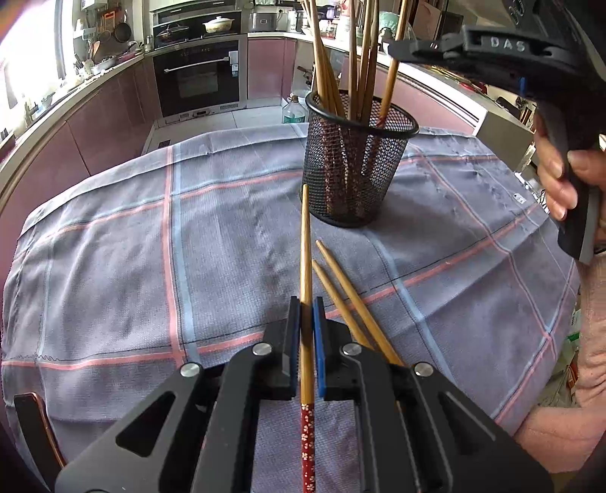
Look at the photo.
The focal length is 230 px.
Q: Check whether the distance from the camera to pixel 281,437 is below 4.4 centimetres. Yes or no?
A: no
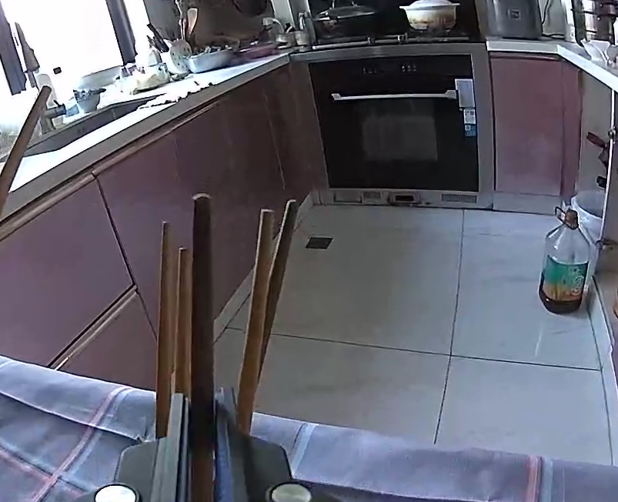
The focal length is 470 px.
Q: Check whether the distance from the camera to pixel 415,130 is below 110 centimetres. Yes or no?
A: no
